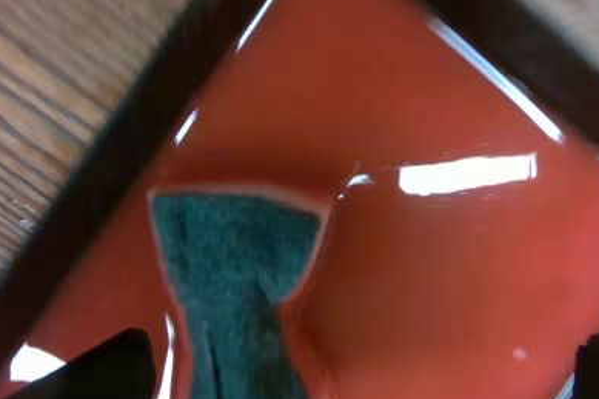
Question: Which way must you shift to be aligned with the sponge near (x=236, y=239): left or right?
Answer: The sponge near (x=236, y=239)? left.

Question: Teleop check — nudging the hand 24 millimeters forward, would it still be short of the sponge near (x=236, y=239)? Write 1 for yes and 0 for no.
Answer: 1

